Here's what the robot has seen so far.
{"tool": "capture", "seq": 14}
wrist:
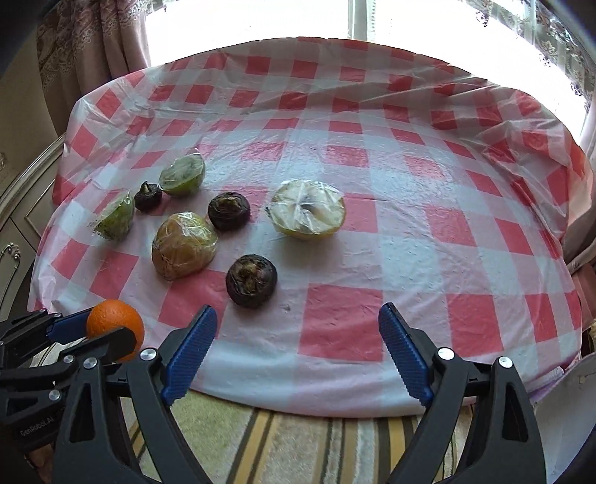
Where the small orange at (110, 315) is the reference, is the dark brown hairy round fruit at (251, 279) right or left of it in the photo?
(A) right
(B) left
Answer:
(A)
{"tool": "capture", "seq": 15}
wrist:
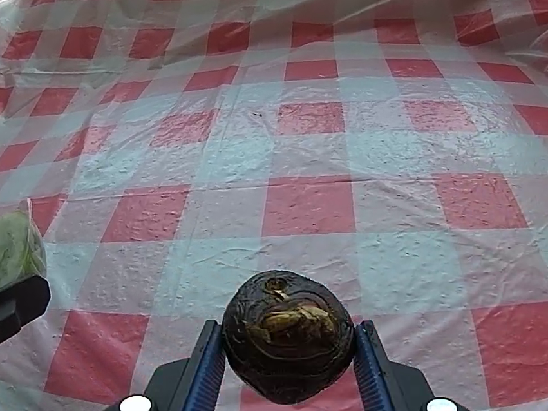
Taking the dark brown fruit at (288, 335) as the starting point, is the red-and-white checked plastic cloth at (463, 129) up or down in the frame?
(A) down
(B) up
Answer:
(B)
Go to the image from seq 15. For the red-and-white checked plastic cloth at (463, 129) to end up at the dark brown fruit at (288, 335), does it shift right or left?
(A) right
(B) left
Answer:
(B)
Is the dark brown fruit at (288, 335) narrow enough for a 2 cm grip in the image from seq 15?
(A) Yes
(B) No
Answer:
(B)
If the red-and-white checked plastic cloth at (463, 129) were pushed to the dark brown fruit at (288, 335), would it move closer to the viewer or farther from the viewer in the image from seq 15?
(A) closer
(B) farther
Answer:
(A)
